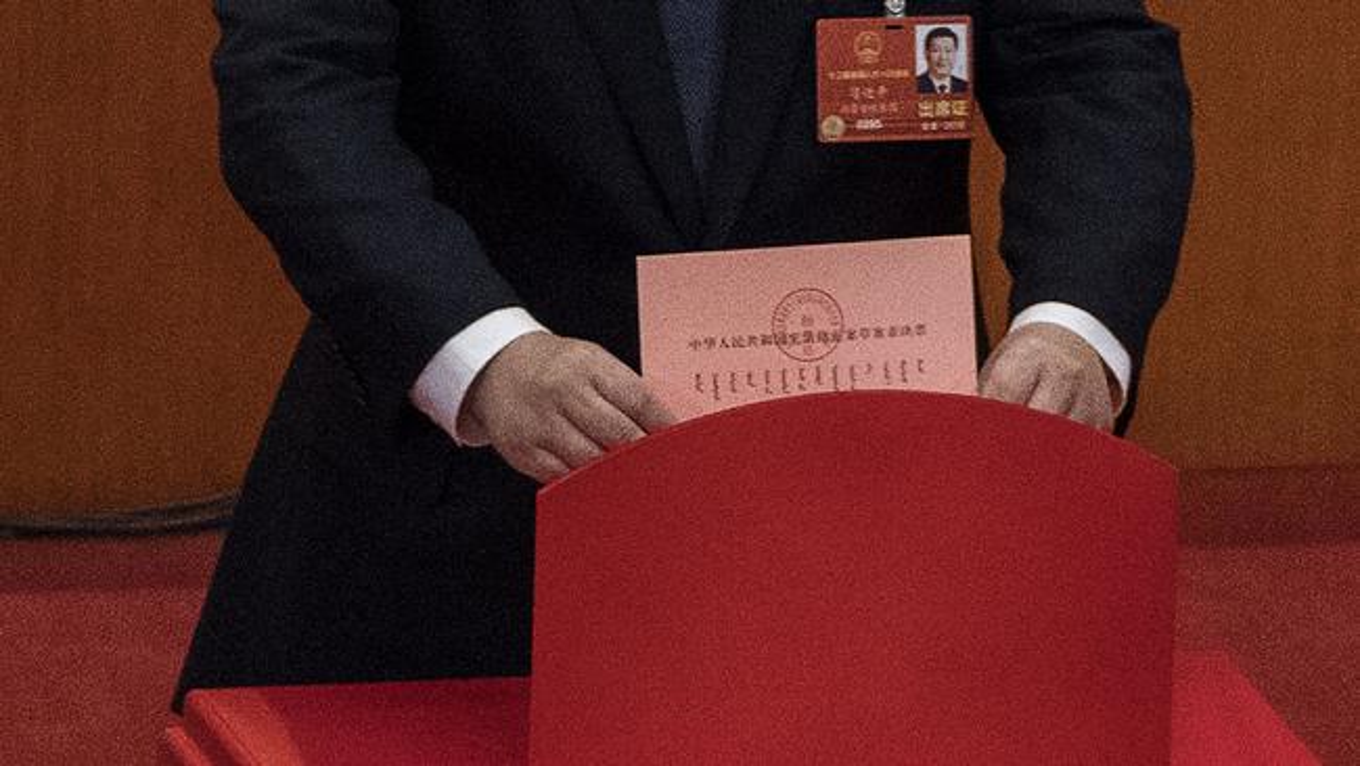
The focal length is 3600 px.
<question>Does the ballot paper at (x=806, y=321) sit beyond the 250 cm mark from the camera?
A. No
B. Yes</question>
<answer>A. No</answer>
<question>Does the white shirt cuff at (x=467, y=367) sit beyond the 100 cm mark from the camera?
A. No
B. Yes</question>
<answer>B. Yes</answer>
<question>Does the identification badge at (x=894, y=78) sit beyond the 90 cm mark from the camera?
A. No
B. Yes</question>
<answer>B. Yes</answer>
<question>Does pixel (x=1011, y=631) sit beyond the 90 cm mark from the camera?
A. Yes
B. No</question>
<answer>A. Yes</answer>
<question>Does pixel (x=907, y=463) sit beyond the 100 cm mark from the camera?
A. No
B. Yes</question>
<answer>B. Yes</answer>
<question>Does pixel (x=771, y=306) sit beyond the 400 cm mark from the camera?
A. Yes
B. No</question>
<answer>B. No</answer>
